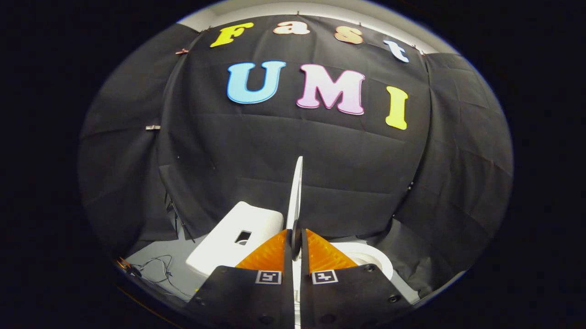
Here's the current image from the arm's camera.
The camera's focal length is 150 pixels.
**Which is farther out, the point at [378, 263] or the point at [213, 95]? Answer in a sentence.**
The point at [213, 95] is further away.

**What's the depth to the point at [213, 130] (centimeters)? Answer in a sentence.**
That's 81.1 cm.

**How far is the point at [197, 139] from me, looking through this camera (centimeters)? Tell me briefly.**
83.3 cm.

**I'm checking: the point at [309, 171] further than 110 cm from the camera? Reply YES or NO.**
NO

